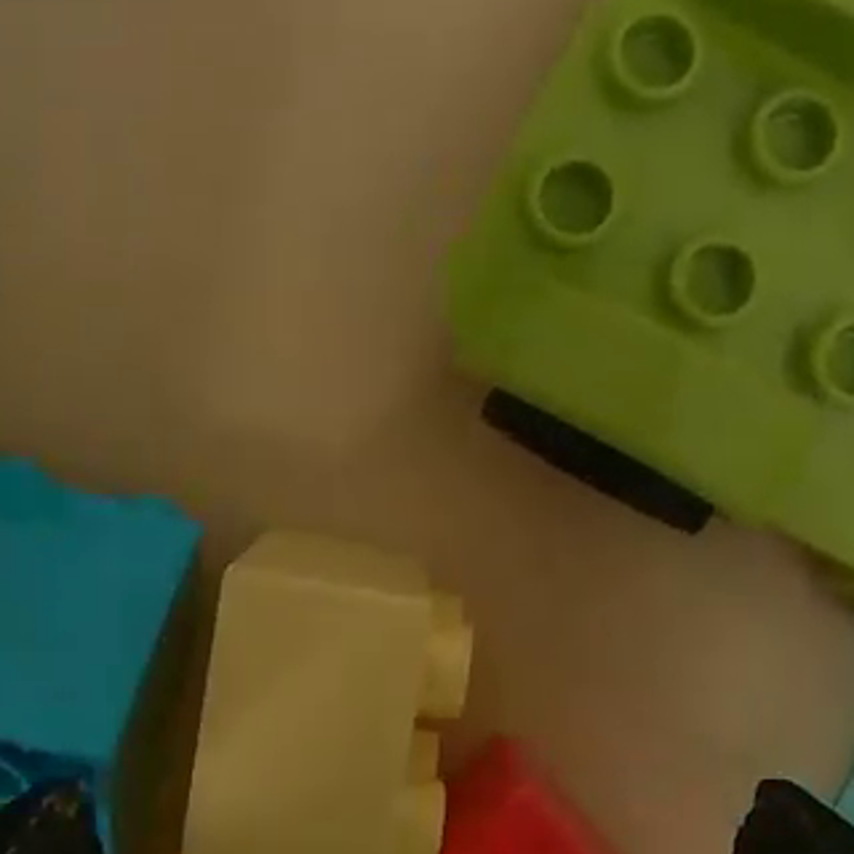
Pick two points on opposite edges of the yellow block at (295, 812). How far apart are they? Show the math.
Physical span: about 2.5 cm
Edge pixels: (189, 796), (442, 835)
Apparent span = sqrt((442 - 189)^2 + (835 - 796)^2) = 256 px
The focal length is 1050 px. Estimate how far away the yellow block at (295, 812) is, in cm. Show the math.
Depth = focal length * physical span / apparent span = 1050 * 2.5 / 256 = 10.3 cm
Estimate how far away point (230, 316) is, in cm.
12.8
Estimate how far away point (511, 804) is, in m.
0.11
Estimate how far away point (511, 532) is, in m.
0.13
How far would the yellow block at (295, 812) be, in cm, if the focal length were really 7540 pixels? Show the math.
Depth = focal length * physical span / apparent span = 7540 * 2.5 / 256 = 73.6 cm
